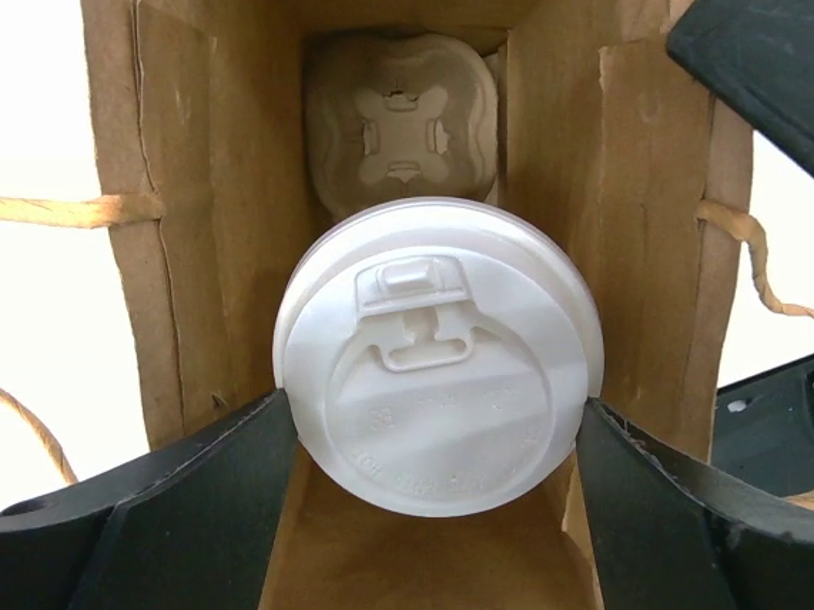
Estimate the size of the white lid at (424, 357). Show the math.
True size ≈ 7.8 cm
Endpoints: (274, 357), (602, 357)
Size in the image = 602 - 274 = 328 px
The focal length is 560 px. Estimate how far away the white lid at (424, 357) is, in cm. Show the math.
Distance from the camera = focal length × true size / size in the image = 560 × 7.8 / 328 = 13.3 cm
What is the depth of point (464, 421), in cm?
13.8
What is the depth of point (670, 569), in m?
0.081
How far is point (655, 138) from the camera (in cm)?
14.0
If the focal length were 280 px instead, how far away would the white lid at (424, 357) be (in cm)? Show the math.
Distance from the camera = focal length × true size / size in the image = 280 × 7.8 / 328 = 6.7 cm
